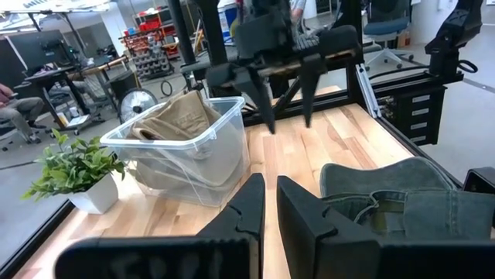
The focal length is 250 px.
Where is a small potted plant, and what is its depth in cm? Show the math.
Position in the image: (80, 166)
Opposite edges: (70, 200), (83, 140)
Size in pixels = √((83 − 70)² + (200 − 140)²) = 61 px
Real size ≈ 13.4 cm
Distance = focal length × real size ÷ size in pixels = 250 × 13.4 ÷ 61 = 54.9 cm
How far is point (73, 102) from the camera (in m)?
4.109
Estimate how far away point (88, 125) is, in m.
3.933
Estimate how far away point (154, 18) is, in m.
4.567
